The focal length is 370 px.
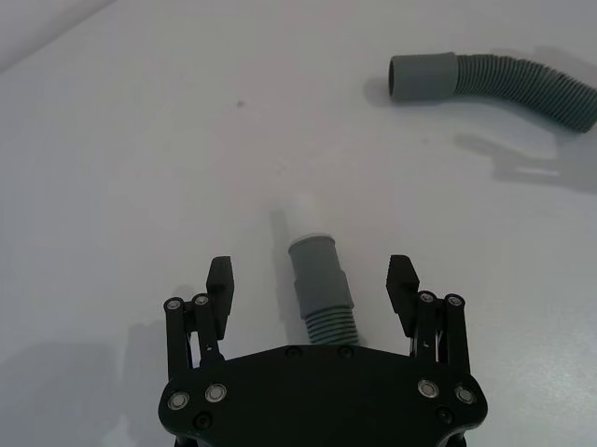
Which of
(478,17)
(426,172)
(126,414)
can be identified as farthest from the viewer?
(478,17)

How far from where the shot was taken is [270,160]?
0.870ft

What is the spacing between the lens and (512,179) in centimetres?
24.4

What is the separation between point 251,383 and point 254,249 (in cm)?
13.5

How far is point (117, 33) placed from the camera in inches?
12.49

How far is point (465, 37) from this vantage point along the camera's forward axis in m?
0.30

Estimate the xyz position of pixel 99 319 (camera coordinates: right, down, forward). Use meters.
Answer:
(-0.119, 0.057, 0.218)

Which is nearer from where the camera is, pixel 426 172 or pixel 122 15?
pixel 426 172

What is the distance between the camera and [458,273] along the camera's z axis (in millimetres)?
220

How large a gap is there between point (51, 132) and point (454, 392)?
1.017 ft

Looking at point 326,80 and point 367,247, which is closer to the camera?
point 367,247

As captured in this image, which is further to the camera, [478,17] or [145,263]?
[478,17]

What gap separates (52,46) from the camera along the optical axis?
0.30 m

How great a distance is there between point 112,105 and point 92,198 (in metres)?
0.08

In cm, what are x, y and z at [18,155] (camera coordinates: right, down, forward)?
(-20.3, -5.1, 26.5)

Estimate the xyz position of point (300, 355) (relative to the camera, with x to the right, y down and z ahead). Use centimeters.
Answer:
(0.1, 4.2, 11.8)

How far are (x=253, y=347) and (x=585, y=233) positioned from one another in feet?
0.71

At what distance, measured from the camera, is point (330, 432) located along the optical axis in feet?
0.31

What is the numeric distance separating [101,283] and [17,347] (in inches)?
2.15

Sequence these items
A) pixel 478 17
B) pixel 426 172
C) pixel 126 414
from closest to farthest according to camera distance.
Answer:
1. pixel 126 414
2. pixel 426 172
3. pixel 478 17

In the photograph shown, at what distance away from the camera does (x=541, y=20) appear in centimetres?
30.3

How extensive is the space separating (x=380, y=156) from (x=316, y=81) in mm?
85

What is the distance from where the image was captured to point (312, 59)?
0.988ft
